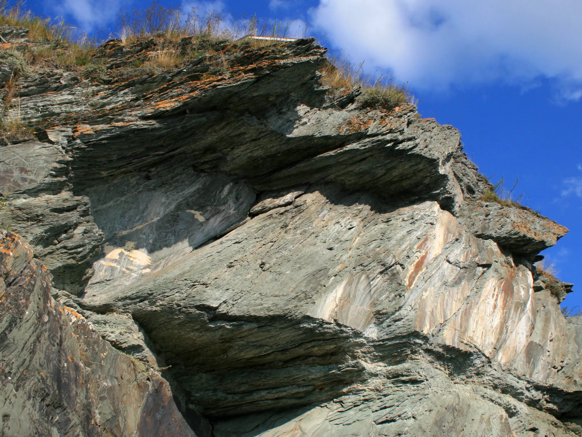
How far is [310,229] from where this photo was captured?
9.32m

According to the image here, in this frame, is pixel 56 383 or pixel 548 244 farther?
pixel 548 244

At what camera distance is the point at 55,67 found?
33.0ft

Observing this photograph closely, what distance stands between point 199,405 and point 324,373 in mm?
2323

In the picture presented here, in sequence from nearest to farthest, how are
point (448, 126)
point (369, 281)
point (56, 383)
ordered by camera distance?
point (56, 383) < point (369, 281) < point (448, 126)

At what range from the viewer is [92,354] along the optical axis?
694cm

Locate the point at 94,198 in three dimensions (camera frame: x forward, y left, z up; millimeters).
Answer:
(9105, 3248, 328)

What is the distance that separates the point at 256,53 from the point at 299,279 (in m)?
3.91

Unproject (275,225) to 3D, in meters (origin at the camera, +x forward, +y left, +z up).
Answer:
(9.43, 0.27, -0.12)

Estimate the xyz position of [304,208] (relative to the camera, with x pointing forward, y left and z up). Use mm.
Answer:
(9619, -244, 175)

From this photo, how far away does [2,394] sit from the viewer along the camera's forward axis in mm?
4900

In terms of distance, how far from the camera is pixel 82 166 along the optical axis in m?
8.80

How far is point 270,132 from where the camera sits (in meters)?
9.55

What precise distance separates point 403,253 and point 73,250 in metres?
5.09

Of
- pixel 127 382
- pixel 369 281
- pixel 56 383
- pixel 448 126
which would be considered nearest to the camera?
pixel 56 383

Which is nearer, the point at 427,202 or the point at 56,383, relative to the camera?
the point at 56,383

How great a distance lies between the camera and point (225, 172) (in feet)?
32.7

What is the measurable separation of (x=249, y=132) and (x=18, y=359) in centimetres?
553

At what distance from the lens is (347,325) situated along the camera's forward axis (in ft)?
27.2

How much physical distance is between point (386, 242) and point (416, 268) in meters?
0.64

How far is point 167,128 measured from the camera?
906 cm

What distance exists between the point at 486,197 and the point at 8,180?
865 cm

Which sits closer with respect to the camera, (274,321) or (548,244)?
(274,321)
